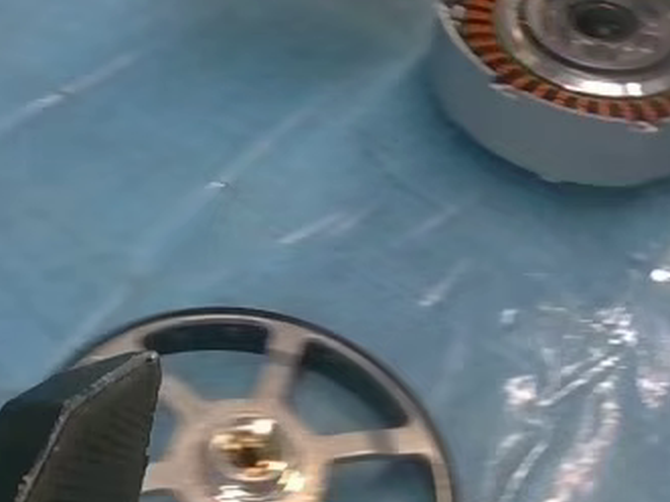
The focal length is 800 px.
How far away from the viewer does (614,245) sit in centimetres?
21.5

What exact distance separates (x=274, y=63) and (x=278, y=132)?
2.9 centimetres

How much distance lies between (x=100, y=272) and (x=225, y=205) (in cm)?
3.8

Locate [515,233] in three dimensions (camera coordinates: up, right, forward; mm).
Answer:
(4, 49, 217)

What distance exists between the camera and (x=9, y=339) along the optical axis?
0.641ft

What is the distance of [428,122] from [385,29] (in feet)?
0.14

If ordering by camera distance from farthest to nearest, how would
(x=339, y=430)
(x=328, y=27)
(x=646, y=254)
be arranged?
(x=328, y=27) → (x=646, y=254) → (x=339, y=430)

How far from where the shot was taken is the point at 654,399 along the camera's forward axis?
188 millimetres

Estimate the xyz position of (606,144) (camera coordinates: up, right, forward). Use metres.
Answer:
(0.026, 0.067, 0.199)

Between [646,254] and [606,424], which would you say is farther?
[646,254]

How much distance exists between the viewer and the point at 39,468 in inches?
2.72

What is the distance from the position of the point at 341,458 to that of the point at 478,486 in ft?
0.11

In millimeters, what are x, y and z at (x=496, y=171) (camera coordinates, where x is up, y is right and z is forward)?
(23, 46, 231)

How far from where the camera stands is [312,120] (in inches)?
9.46

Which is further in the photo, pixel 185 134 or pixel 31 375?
pixel 185 134

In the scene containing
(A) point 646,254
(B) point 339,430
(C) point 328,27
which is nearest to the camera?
(B) point 339,430

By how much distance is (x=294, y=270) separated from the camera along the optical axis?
20.9 cm

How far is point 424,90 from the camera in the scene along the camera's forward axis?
25.0 cm

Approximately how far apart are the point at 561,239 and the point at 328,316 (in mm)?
67

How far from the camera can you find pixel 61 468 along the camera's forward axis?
0.07m

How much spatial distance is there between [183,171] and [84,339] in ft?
0.19

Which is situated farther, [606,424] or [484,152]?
[484,152]

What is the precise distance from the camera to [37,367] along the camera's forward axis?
0.626 feet
